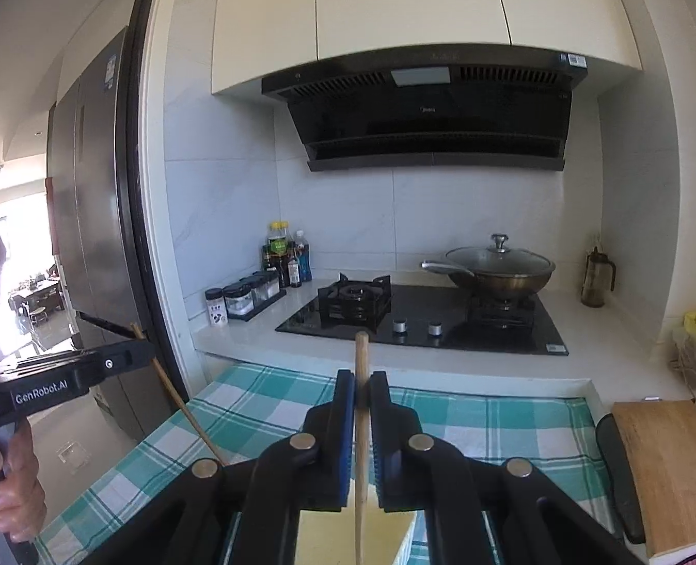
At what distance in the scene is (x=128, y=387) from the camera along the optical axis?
1075mm

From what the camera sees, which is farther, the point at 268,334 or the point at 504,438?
the point at 268,334

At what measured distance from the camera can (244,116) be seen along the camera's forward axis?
99.6 centimetres

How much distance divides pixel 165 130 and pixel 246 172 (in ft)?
1.288

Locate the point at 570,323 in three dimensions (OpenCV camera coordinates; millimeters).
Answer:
(624, 109, 727)

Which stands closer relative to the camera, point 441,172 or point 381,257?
point 441,172

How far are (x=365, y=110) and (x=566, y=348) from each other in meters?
0.868

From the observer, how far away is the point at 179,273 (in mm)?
804

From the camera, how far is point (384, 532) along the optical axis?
0.241 meters

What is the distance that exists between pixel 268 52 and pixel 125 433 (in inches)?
79.35

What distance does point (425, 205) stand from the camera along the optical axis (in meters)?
1.084

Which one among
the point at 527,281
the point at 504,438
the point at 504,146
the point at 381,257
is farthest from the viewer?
the point at 381,257

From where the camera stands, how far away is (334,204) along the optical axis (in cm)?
120.0

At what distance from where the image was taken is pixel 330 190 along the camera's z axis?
118.8cm

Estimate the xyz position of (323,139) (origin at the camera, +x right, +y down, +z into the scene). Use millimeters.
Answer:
(-84, -484, 996)

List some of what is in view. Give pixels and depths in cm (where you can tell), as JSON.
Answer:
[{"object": "tall fridge", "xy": [85, 226]}, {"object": "lidded wok", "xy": [499, 268], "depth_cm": 70.5}, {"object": "cream box", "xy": [334, 557]}, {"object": "wooden cutting board", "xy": [675, 469]}, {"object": "gas hob", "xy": [416, 314], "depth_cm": 88.0}]

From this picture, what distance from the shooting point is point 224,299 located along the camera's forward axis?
2.943ft

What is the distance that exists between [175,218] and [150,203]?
0.321 feet
